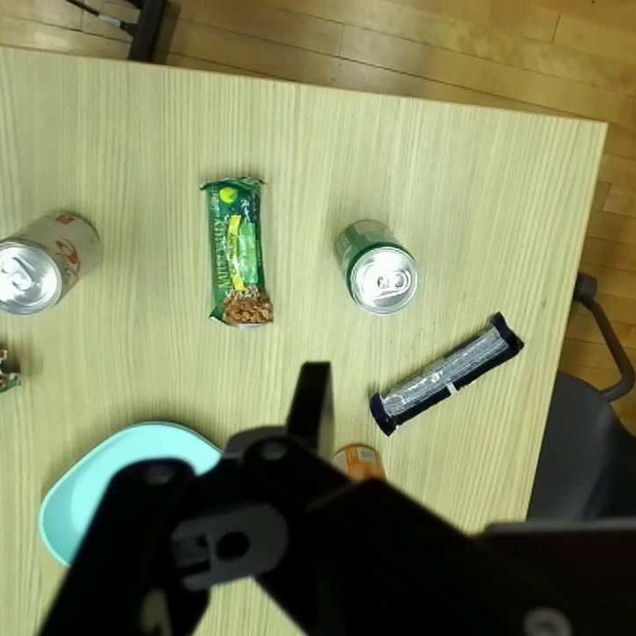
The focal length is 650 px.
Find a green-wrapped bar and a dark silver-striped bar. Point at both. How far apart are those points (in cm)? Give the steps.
Green-wrapped bar: pixel (236, 253), depth ≈ 54.5 cm
Dark silver-striped bar: pixel (447, 375), depth ≈ 63.0 cm
Difference in the image plane ≈ 21.7 cm
Depth difference = 63.0 − 54.5 = 8.5 cm
Total distance = √(difference in the image plane² + depth difference²) = √(21.7² + 8.5²) = 23.3 cm
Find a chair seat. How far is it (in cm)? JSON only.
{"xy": [583, 441], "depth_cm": 100.6}
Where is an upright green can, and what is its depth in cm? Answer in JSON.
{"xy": [382, 277], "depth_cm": 48.6}
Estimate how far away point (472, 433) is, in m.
0.670
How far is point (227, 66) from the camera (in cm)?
108.7
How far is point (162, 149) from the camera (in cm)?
53.3
